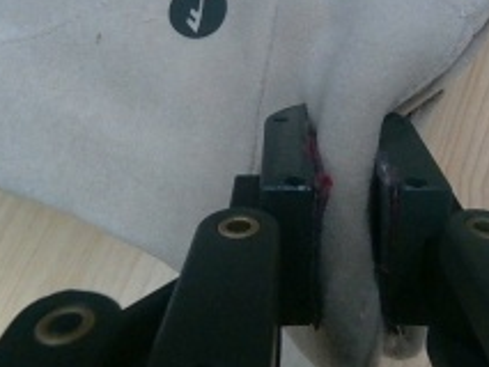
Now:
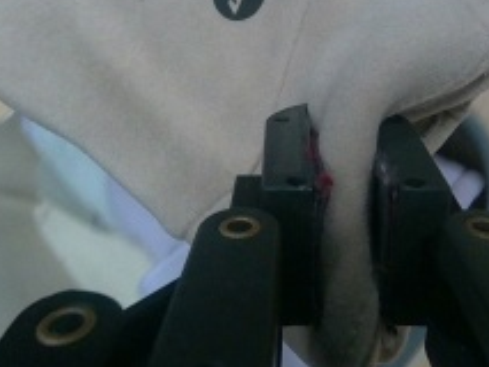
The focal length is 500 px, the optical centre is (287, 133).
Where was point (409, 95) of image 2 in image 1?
moved
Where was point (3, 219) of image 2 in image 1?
out of view
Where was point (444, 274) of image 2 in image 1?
on the gripper
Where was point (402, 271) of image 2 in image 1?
on the gripper
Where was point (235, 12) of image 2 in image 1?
moved
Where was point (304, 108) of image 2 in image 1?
moved
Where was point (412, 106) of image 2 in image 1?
moved
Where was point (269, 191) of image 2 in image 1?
on the gripper
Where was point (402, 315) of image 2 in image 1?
on the gripper
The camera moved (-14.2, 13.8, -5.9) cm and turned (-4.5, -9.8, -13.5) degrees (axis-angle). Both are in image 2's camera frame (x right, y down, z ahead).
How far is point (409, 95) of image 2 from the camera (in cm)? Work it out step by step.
Same point in image 1: it moved, so can't triangulate
Depth by eye ≈ 10.2 cm
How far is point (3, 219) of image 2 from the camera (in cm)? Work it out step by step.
Same point in image 1: out of view, so can't triangulate
Depth by eye ≈ 30.2 cm
